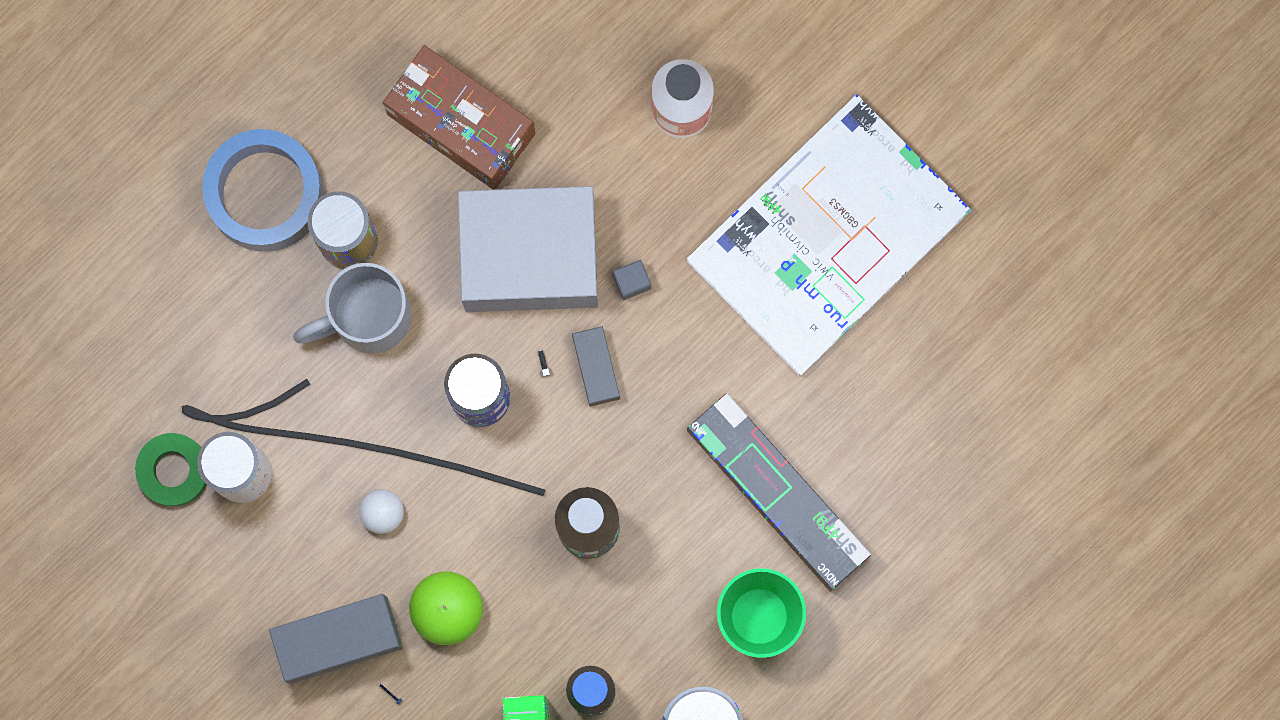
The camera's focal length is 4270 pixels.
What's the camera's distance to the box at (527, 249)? Around 12.2 feet
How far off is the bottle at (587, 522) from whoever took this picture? Around 11.9 feet
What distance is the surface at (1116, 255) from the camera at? Around 12.5 feet
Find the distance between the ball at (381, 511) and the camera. Around 12.3 feet
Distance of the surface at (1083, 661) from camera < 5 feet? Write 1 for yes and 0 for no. 0
